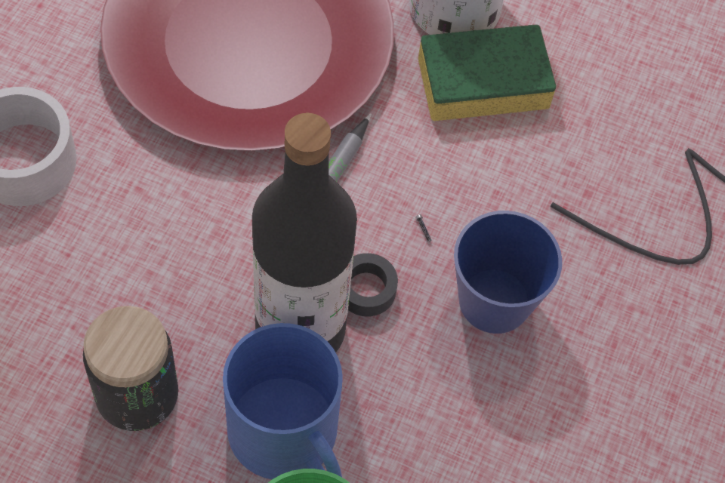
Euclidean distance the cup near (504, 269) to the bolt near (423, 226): 8 cm
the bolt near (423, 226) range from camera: 122 cm
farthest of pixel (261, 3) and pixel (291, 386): pixel (261, 3)
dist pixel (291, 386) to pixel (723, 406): 36 cm
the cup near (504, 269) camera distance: 121 cm
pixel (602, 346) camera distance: 118 cm
